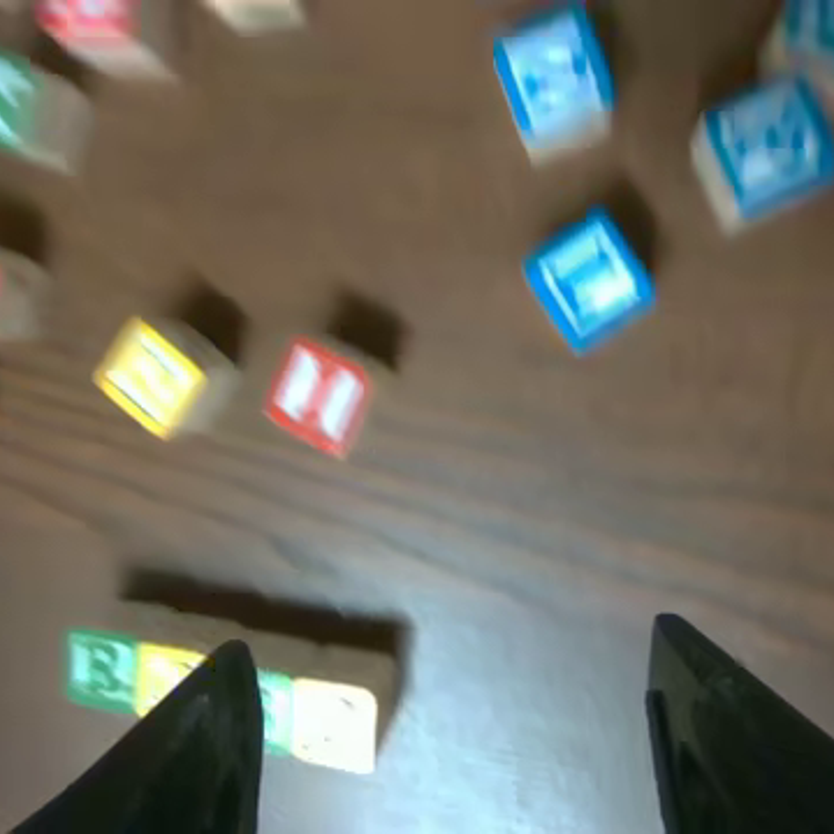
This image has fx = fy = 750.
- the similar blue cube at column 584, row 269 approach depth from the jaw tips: 15.6cm
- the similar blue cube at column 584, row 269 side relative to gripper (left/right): Right
